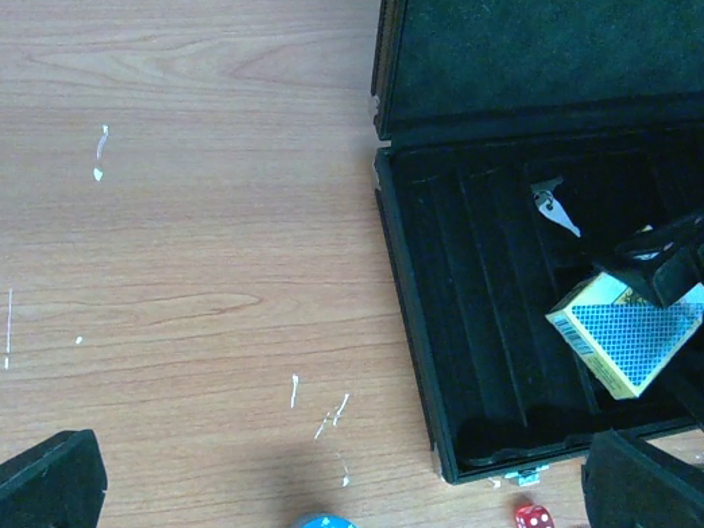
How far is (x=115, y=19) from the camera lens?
372mm

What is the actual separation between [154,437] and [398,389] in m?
0.144

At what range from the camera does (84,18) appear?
0.368m

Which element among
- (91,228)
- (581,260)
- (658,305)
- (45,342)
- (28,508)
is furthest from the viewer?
(581,260)

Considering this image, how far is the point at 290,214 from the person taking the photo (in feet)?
1.135

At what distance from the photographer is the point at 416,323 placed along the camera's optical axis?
30.5cm

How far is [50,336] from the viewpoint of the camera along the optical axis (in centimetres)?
30.0

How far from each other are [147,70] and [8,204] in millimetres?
128

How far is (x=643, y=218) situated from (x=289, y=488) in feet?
1.002

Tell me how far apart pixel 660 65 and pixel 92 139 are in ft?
1.240

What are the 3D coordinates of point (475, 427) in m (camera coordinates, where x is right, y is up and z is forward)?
(0.073, -0.097, 0.313)

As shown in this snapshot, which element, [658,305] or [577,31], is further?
[577,31]

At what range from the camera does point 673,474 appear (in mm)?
73

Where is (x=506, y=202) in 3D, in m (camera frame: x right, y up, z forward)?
(0.105, 0.042, 0.361)

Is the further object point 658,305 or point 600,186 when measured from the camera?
point 600,186

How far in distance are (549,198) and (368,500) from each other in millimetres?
234

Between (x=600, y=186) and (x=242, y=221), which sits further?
(x=600, y=186)

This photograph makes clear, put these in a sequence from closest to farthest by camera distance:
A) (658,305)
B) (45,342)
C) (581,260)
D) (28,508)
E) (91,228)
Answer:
1. (28,508)
2. (658,305)
3. (45,342)
4. (91,228)
5. (581,260)

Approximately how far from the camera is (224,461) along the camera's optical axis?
29.4 cm

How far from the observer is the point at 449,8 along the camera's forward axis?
0.282 m

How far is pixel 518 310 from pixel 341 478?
5.94 inches

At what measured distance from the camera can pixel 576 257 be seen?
36.2 cm

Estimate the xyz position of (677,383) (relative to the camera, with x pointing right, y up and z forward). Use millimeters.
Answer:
(192, -70, 311)
